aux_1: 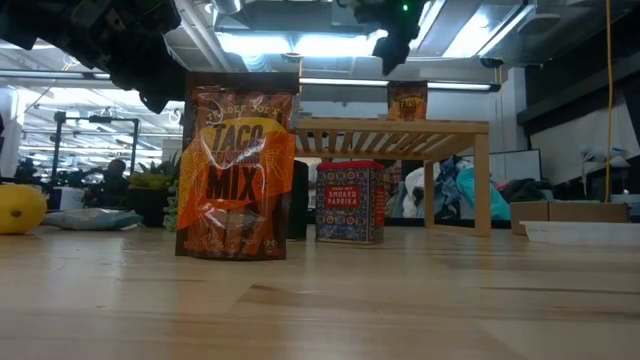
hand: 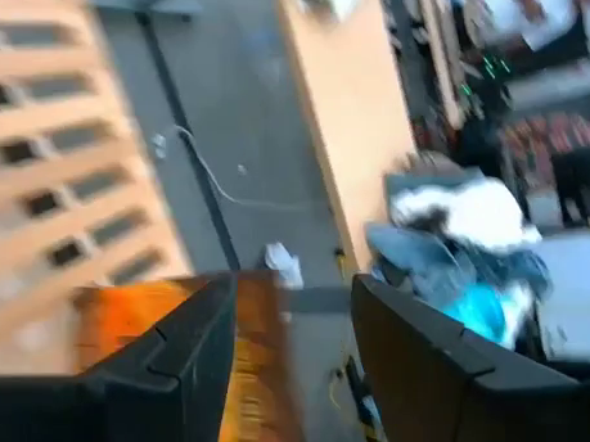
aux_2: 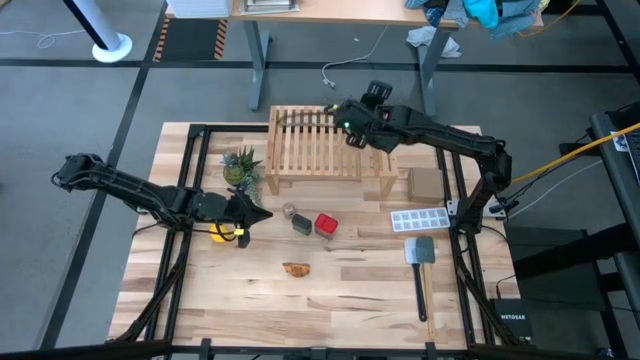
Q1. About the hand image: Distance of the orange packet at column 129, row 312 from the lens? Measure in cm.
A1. roughly 18 centimetres

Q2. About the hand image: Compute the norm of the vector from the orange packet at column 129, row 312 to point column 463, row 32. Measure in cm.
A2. roughly 312 centimetres

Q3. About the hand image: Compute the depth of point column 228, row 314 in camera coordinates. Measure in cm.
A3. roughly 8 centimetres

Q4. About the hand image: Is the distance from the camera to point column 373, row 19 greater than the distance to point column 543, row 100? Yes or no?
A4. no

